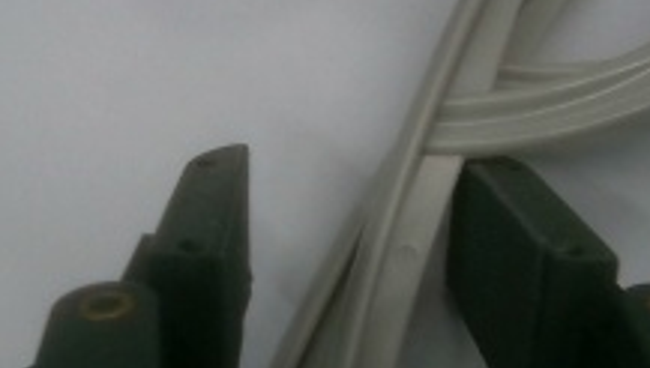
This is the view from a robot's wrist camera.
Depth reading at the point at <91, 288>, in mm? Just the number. 69
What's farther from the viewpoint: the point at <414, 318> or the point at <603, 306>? point at <414, 318>
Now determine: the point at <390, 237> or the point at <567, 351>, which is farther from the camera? point at <390, 237>
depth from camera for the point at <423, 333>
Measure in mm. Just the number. 112
